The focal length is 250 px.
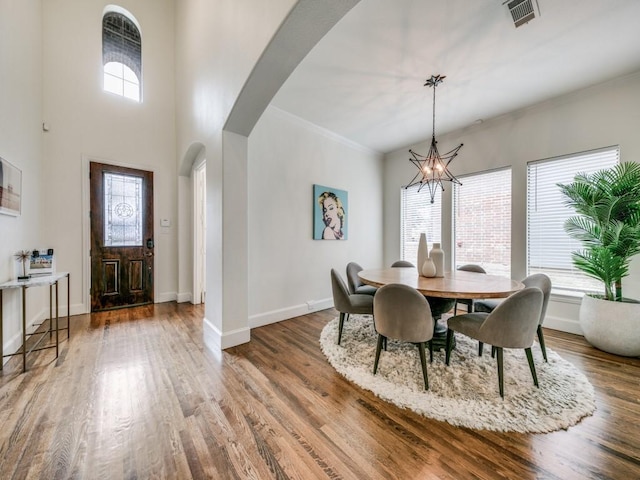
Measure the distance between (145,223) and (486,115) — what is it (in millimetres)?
5699

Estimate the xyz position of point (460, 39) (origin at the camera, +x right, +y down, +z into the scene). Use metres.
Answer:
(1.29, -1.83, 2.30)

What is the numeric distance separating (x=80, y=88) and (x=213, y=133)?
2.70 metres

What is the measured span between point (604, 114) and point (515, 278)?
2.21 meters

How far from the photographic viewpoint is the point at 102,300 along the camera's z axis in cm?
390

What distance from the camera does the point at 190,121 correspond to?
3.82 metres

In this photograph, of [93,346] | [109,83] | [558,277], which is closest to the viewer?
[93,346]

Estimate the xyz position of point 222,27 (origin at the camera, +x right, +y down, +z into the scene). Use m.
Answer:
(-1.06, -2.31, 2.73)

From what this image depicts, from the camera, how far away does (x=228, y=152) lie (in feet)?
8.81

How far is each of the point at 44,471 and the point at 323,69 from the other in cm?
364

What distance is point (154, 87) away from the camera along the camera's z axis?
173 inches

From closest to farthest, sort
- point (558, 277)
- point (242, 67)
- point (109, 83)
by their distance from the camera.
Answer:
point (242, 67) → point (558, 277) → point (109, 83)

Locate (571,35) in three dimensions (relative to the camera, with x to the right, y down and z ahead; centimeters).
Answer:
(225, -183, 224)

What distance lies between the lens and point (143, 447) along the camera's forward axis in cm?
141

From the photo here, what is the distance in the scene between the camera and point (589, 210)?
2688mm

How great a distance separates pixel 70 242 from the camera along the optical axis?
366 cm

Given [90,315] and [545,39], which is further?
[90,315]

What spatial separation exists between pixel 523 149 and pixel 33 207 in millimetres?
6537

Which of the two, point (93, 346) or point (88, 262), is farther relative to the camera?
point (88, 262)

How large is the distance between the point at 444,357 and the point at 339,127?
3.55m

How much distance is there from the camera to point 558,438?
1.49 metres

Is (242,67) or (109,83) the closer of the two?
(242,67)

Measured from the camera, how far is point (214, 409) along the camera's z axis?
173 cm
